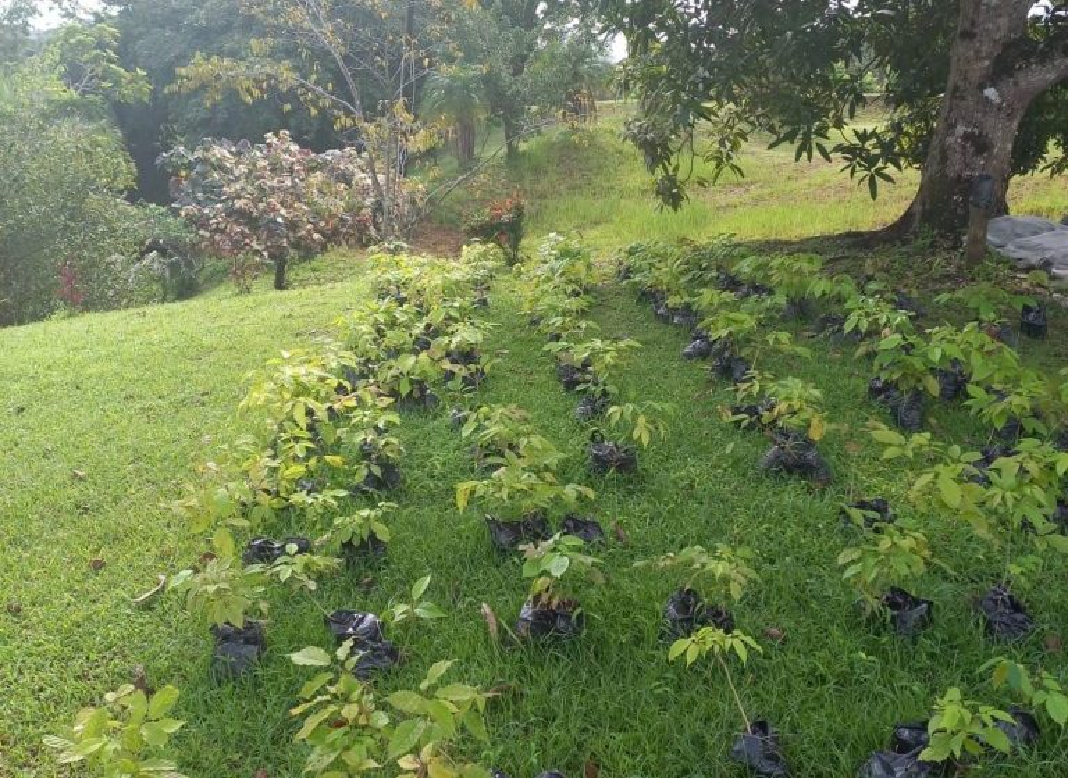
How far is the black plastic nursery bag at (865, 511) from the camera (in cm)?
258.0
